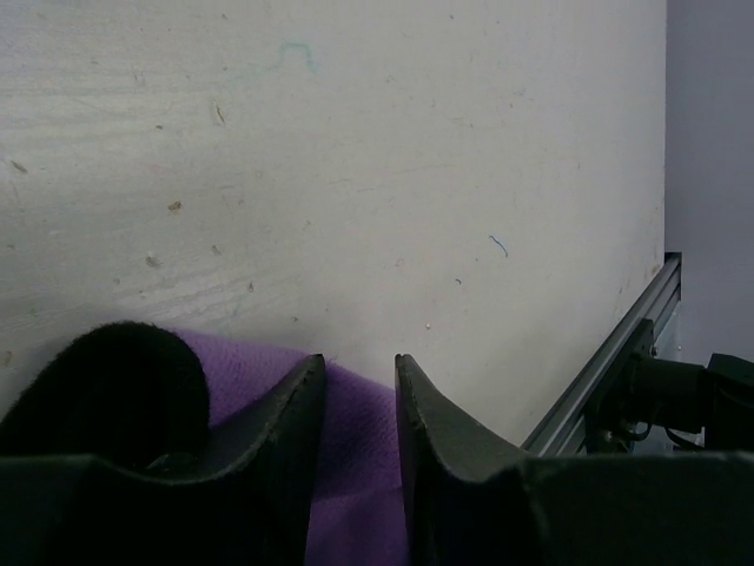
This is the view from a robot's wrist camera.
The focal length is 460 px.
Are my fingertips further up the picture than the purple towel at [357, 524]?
yes
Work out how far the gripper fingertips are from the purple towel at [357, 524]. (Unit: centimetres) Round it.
around 6 centimeters
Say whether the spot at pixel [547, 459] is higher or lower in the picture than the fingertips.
lower
